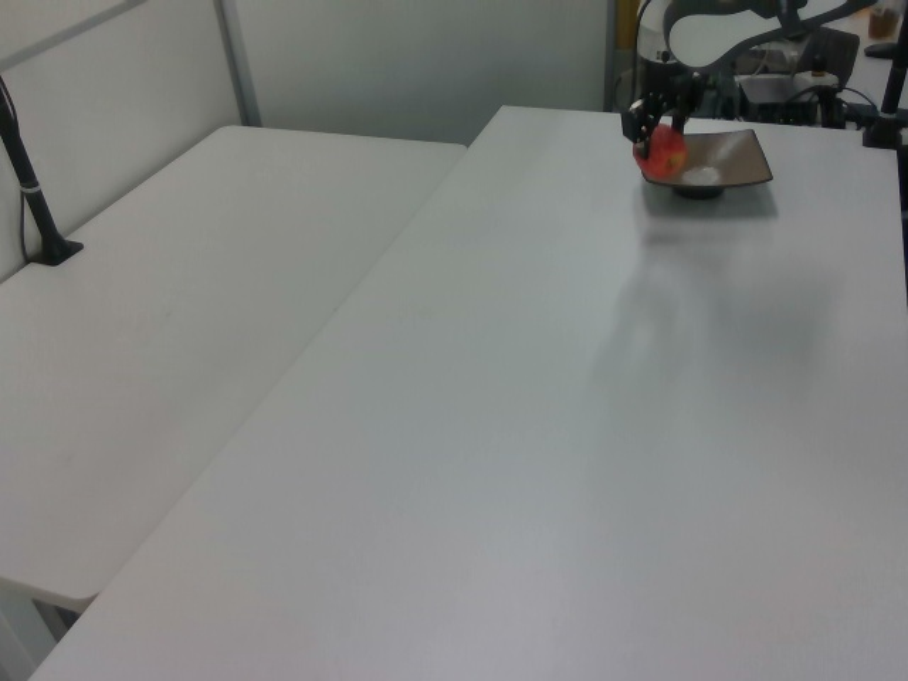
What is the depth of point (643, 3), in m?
1.153
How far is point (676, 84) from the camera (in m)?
1.217
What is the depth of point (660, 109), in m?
1.262
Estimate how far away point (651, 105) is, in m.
1.258
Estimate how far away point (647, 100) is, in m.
1.250
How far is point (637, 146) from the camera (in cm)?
132.0
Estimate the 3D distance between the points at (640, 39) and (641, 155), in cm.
19.5
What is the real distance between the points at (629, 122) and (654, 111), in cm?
4.2
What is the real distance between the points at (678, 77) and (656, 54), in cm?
5.4
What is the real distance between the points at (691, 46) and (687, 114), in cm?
28.8
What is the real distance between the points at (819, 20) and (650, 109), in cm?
33.4
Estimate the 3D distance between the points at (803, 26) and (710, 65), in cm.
11.7
